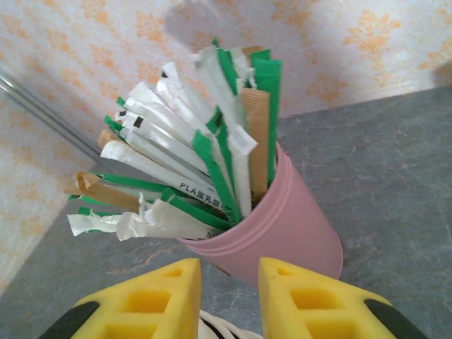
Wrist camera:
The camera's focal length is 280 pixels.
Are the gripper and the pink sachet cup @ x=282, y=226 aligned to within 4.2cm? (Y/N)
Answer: N.
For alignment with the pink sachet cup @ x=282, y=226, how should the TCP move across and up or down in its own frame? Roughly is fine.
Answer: 4cm to the right, 5cm down.
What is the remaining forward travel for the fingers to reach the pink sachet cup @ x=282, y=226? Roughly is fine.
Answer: 9cm.
